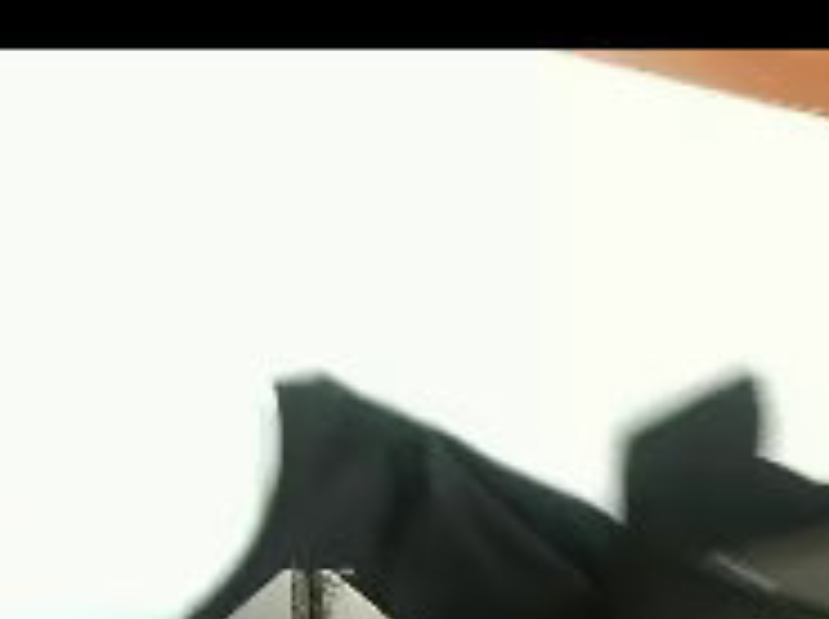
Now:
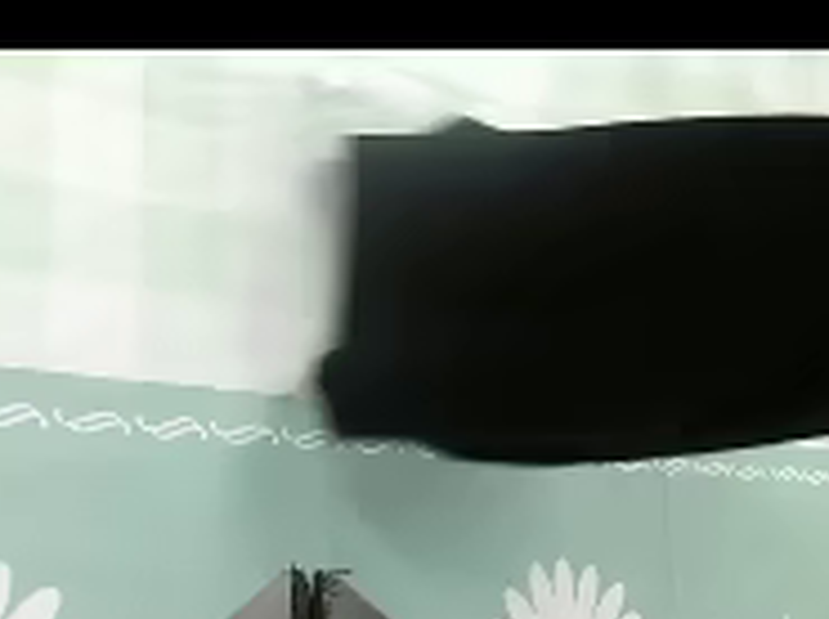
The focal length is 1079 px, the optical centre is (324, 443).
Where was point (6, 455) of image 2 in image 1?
out of view
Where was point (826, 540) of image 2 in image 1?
out of view
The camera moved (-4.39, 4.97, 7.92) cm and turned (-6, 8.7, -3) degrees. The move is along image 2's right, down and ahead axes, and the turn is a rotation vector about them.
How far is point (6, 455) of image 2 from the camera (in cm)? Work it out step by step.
Same point in image 1: out of view, so can't triangulate
Depth by eye ≈ 41.3 cm
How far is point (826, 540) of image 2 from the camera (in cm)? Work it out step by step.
Same point in image 1: out of view, so can't triangulate
Depth by eye ≈ 68.0 cm
